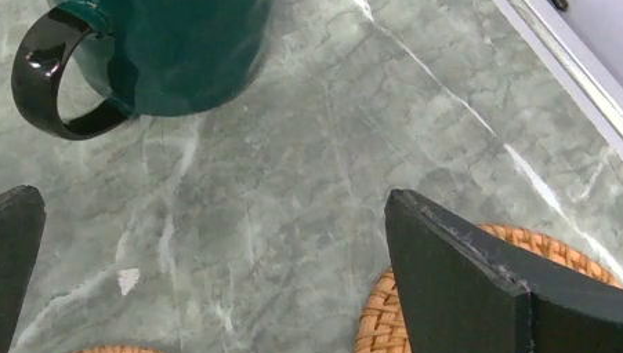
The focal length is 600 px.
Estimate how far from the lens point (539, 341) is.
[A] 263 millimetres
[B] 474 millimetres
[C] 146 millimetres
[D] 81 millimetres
D
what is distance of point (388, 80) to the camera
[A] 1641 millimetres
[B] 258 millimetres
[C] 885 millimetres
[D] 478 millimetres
B
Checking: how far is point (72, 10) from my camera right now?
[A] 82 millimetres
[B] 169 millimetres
B
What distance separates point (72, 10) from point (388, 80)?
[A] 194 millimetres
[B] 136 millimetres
B
